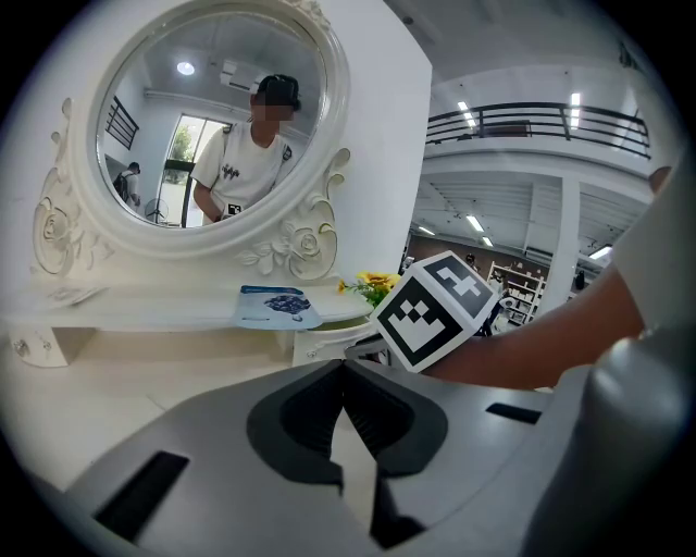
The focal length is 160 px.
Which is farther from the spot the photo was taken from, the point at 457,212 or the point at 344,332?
The point at 457,212

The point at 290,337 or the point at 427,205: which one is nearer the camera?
The point at 290,337

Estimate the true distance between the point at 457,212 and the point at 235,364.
4877 millimeters

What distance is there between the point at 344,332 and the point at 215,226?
271 millimeters

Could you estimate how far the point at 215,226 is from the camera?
218 millimeters

